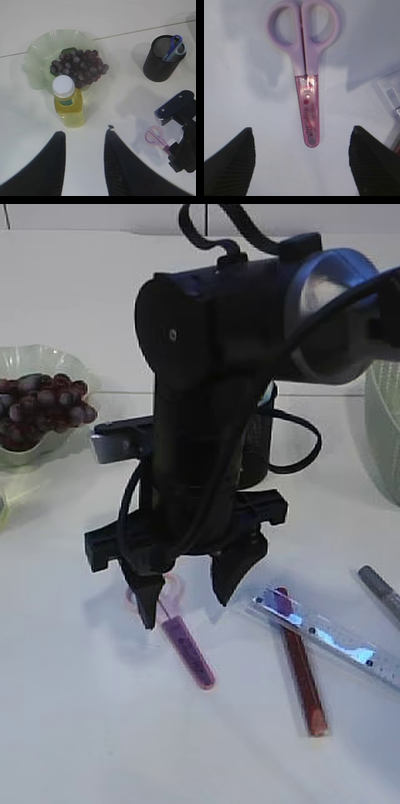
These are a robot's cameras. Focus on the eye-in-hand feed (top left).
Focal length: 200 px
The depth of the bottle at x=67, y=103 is 16 inches.
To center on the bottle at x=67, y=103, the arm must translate left.
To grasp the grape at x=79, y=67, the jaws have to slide left.
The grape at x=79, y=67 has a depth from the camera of 21 inches.
